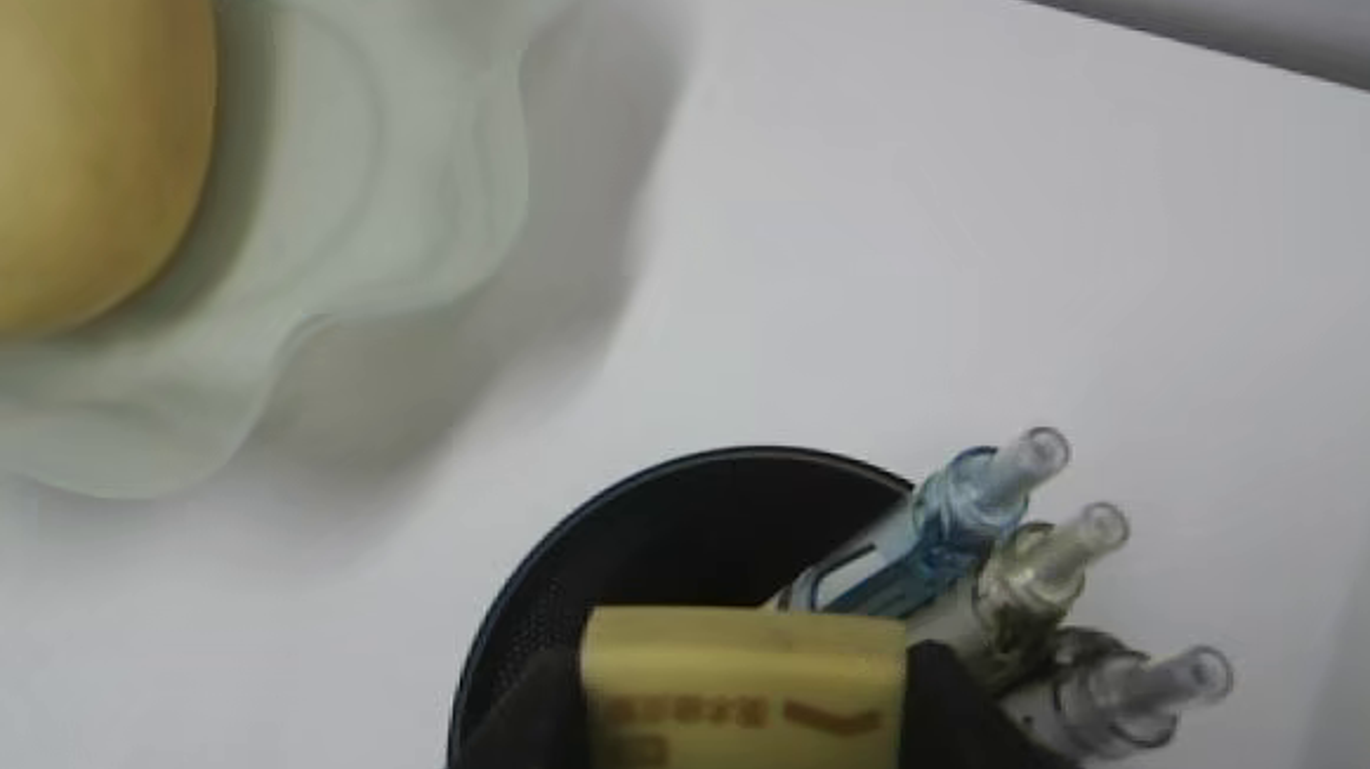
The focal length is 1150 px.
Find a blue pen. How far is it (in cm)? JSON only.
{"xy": [930, 541], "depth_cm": 14.6}
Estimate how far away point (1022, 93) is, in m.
0.285
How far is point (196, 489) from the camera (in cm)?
27.9
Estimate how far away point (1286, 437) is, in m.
0.250
